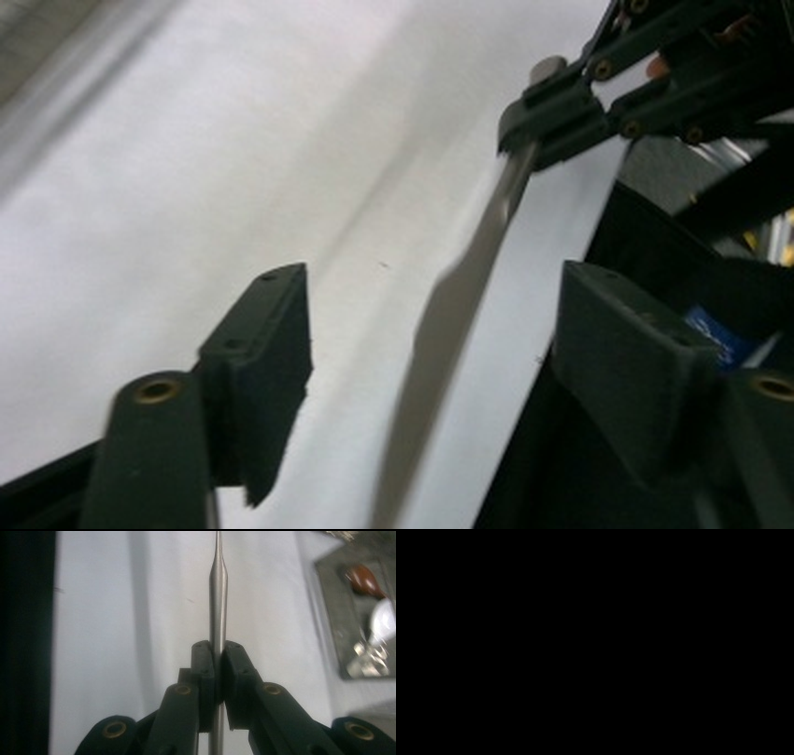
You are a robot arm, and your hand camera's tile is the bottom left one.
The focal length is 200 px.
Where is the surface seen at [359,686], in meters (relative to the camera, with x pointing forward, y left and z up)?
(0.239, -0.193, -0.051)

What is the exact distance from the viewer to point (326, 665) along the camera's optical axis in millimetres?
223

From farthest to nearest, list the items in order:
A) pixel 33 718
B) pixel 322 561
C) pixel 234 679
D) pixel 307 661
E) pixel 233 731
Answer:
pixel 322 561, pixel 307 661, pixel 233 731, pixel 33 718, pixel 234 679

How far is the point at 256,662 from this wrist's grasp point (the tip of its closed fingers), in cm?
8.6

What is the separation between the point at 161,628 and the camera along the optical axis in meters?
0.16

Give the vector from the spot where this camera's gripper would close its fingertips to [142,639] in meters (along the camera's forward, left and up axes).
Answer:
(0.036, 0.049, 0.010)

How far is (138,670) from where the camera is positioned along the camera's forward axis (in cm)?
14.3

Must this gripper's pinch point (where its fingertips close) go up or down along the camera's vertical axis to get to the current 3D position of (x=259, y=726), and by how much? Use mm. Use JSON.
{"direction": "down", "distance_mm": 20}

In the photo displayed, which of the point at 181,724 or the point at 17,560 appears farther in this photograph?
the point at 17,560

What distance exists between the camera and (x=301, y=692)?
201 millimetres

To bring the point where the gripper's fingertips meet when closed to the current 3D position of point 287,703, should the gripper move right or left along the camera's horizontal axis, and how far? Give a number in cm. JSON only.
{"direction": "right", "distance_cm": 1.8}

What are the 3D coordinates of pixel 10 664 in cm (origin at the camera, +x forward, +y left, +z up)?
(11.6, 10.8, -1.2)

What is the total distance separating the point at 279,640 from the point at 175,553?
12.9 cm

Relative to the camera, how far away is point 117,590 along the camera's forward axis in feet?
0.49

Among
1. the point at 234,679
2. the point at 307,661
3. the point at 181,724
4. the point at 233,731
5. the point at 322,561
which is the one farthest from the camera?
the point at 322,561

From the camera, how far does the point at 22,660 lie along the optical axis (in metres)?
0.12

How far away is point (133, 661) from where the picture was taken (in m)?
0.14

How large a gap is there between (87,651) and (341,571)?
258mm

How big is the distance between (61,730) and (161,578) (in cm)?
12.5

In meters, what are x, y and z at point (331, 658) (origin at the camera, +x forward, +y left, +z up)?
(0.229, -0.152, -0.017)

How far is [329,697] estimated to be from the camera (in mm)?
215

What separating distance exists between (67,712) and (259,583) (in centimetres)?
19.4

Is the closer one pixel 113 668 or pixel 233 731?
pixel 113 668

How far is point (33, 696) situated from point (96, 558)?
0.10m

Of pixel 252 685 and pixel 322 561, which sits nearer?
pixel 252 685

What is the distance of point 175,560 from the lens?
0.17 metres

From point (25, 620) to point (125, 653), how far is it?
0.203 feet
